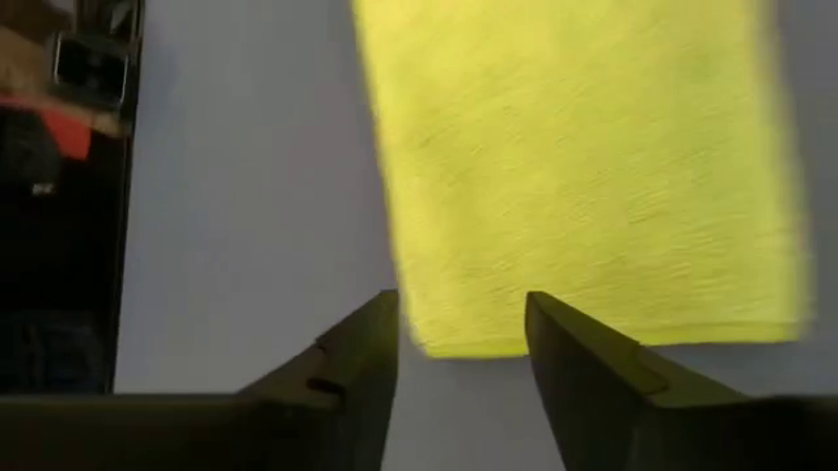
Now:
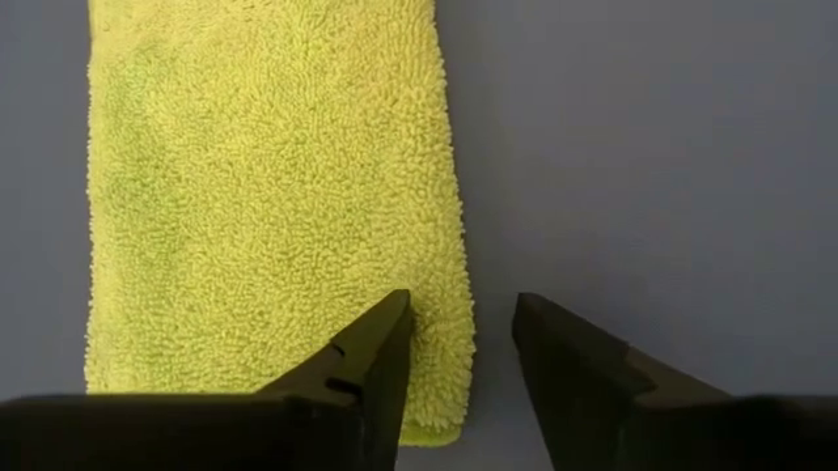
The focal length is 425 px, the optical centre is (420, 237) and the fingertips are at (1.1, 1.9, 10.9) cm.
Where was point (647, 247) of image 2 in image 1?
out of view
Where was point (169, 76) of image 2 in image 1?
[446, 38]
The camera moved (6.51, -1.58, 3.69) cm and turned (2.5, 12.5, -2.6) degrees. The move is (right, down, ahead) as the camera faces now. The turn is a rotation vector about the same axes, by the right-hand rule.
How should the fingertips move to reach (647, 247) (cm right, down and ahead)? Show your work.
Match in image 1: out of view, so can't triangulate
Estimated depth ≈ 11.2 cm
Right of the camera = (x - centre x) · depth / focal length = (647 - 420) · 11.2 / 425 = 6.0 cm
Down from the camera = (y - centre y) · depth / focal length = (247 - 237) · 11.2 / 425 = 0.3 cm
Offset = (right, down, depth) - fingertips = (6.0, 0.3, 11.2) - (1.1, 1.9, 10.9) = (4.9, -1.6, 0.3) cm
Would the fingertips close on that exact spot? maybe
